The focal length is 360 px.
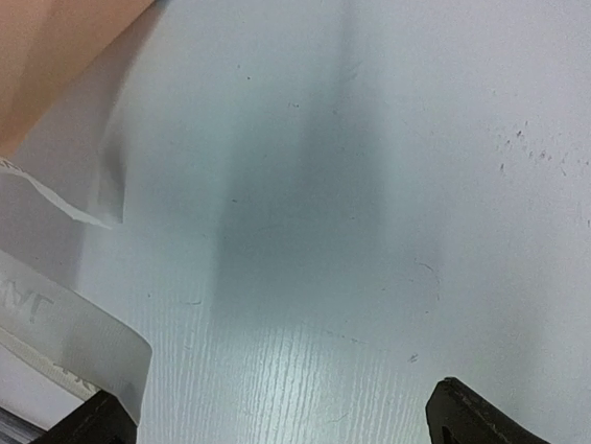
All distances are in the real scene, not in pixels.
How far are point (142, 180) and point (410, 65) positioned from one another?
212 millimetres

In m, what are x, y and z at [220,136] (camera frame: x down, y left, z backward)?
(-0.059, 0.051, -0.241)

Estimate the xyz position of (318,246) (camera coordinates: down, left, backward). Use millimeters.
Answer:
(15, -15, -231)

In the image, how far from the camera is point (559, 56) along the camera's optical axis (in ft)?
0.767

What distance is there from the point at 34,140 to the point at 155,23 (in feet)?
0.474

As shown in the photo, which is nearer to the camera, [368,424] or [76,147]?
[368,424]

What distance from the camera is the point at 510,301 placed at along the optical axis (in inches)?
8.71

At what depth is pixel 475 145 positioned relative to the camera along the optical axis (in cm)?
23.2

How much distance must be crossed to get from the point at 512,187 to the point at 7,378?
1.480 feet

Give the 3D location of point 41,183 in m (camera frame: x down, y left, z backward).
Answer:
(-0.032, 0.209, -0.245)

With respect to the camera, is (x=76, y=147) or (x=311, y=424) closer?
(x=311, y=424)

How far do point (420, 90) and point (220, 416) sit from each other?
0.271m

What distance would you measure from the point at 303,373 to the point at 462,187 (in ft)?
0.542

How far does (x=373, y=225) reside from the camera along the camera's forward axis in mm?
231

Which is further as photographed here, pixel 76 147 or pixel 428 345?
pixel 76 147

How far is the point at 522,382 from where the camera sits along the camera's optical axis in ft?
0.706

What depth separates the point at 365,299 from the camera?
22.7cm

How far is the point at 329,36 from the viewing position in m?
0.243

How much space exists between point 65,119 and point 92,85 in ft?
0.121

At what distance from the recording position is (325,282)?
0.752 feet

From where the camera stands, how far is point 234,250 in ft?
0.766
